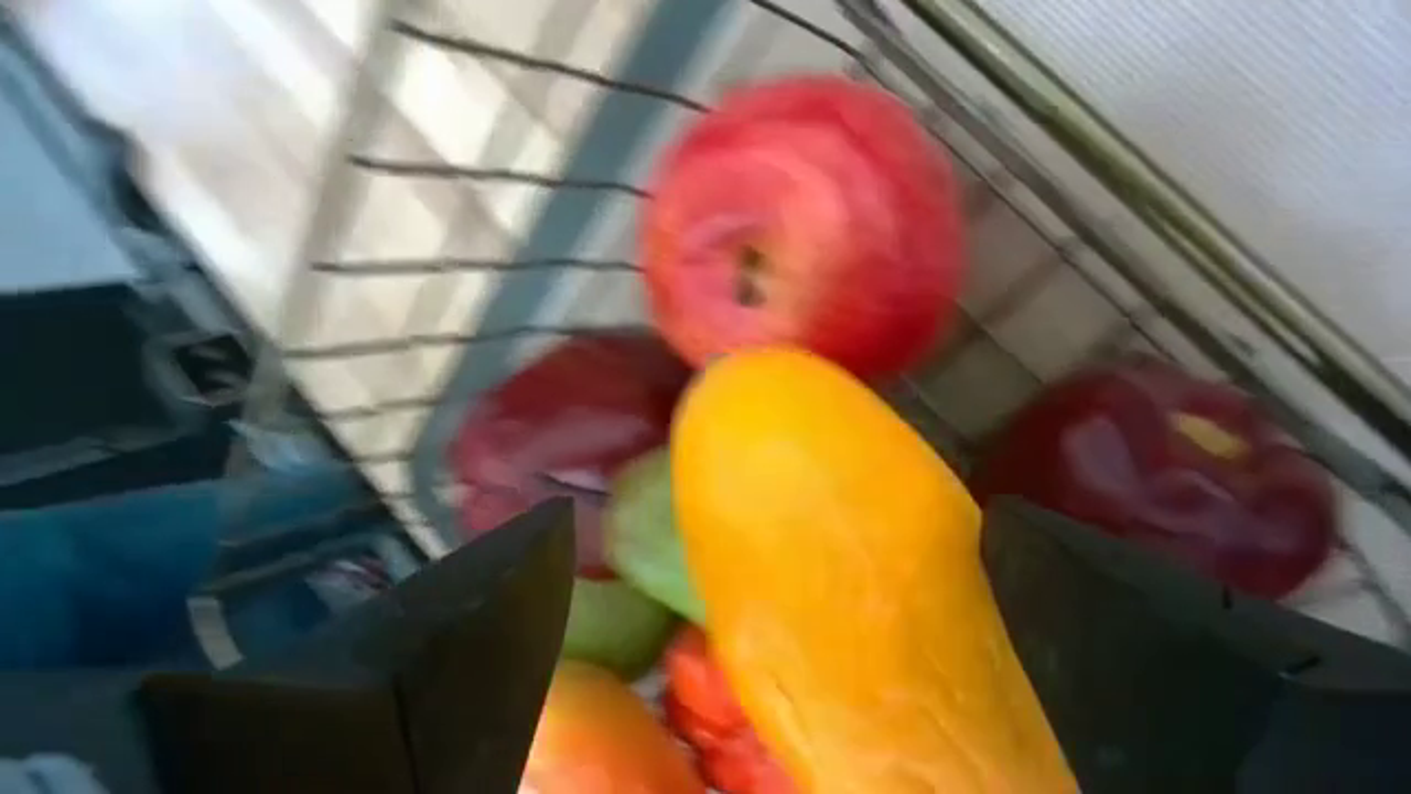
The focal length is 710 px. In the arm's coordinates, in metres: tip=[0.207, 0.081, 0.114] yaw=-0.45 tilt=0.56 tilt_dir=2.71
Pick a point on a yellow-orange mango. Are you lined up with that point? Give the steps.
Yellow-orange mango: at (849, 576)
Going straight down, the gripper lands at: (806, 495)
Offset right in the picture ≈ 0.010 m
Offset up in the picture ≈ -0.010 m
Picture right, in the arm's axes = (cos(yaw), sin(yaw)) = (cos(-0.45), sin(-0.45)) = (0.900, -0.435)
Picture up, in the arm's axes = (-sin(yaw), cos(yaw)) = (0.435, 0.900)
Move = offset right * picture right + offset up * picture up = 0.010 * (0.900, -0.435) + (-0.010) * (0.435, 0.900) = (0.005, -0.013) m
Goal = tip + move = (0.207, 0.081) + (0.005, -0.013) = (0.212, 0.068) m
Distance to move = sqrt(0.005^2 + (-0.013)^2) = 0.014 m
Lined up (within 0.02 m)? 0.014 < 0.02, so yes
